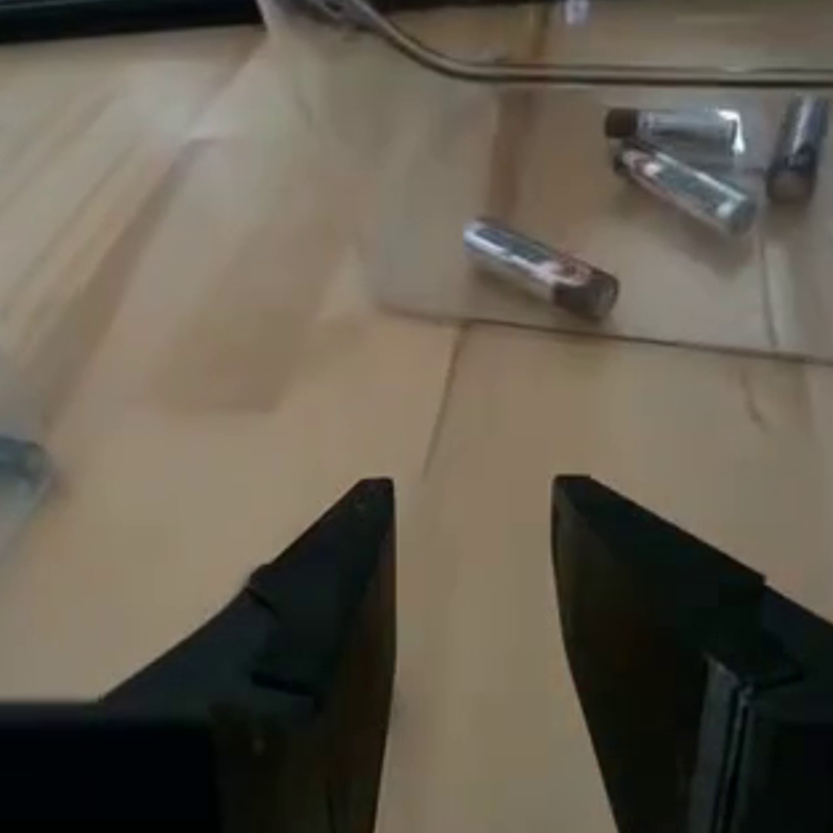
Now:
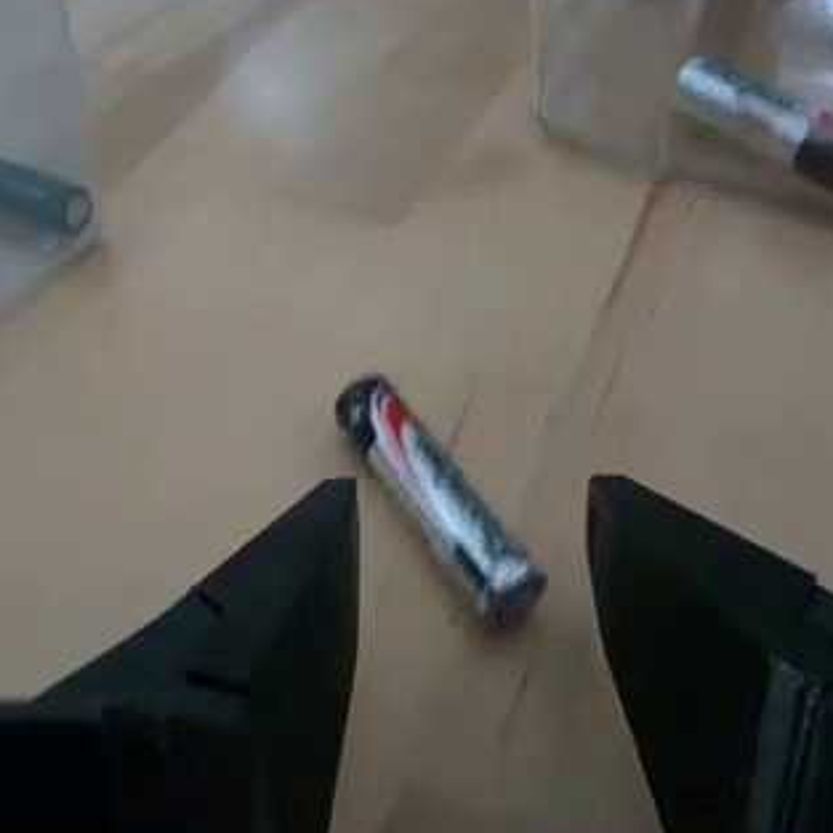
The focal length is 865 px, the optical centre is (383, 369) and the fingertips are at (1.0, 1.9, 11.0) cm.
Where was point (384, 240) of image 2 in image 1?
[265, 427]
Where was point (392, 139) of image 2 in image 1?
[261, 327]
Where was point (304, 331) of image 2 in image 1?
[216, 522]
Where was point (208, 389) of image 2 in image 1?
[156, 591]
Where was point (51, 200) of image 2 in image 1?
[13, 458]
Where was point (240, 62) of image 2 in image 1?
[134, 274]
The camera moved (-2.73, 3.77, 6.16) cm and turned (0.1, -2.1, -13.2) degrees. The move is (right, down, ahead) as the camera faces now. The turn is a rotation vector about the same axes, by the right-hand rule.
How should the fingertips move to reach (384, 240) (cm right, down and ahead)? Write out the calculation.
In image 1: (265, 427)
Lens distortion: small
Corrected for the turn = (265, 427) rotated by (-0.1, 2.1, 13.2) degrees = (287, 404)
Disparity in y = 404 − 240 = 164 px
Pixels from centre = 404 − 369 = 35 px
Depth = (focal length × move down − pixels from centre × move ahead) / disparity = (865 × 3.77 − 35 × 6.16) / 164 = (3261.05 − 215.6) / 164 = 3045.45 / 164 = 18.6 cm
Right of the camera = (x − centre x) × depth / focal length = (384 − 383) × 18.6 / 865 = 0.0 cm
Down from the camera = (y − centre y) × depth / focal length = (240 − 369) × 18.6 / 865 = -2.8 cm
From the fingertips = (right, down, depth) − fingertips = (0.0, -2.8, 18.6) − (1.0, 1.9, 11.0) = (-1.0, -4.7, 7.6) cm
Between the fingers? no
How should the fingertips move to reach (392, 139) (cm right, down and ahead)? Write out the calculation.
In image 1: (261, 327)
Lens distortion: small
Corrected for the turn = (261, 327) rotated by (-0.1, 2.1, 13.2) degrees = (305, 306)
Disparity in y = 306 − 139 = 167 px
Pixels from centre = 306 − 369 = -63 px
Depth = (focal length × move down − pixels from centre × move ahead) / disparity = (865 × 3.77 − (-63) × 6.16) / 167 = (3261.05 − (-388.08)) / 167 = 3649.13 / 167 = 21.9 cm
Right of the camera = (x − centre x) × depth / focal length = (392 − 383) × 21.9 / 865 = 0.2 cm
Down from the camera = (y − centre y) × depth / focal length = (139 − 369) × 21.9 / 865 = -5.8 cm
From the fingertips = (right, down, depth) − fingertips = (0.2, -5.8, 21.9) − (1.0, 1.9, 11.0) = (-0.8, -7.7, 10.9) cm
Between the fingers? no
